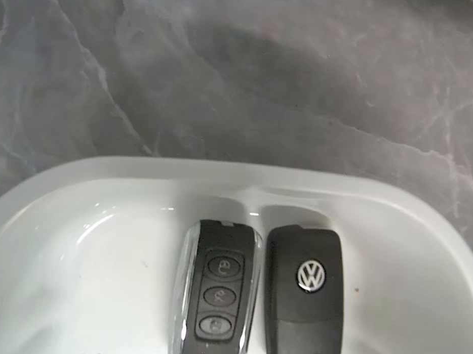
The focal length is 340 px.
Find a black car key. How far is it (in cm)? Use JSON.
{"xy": [305, 274], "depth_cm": 14.5}
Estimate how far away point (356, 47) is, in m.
0.166
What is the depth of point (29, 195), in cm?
9.1
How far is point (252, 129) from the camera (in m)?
0.162
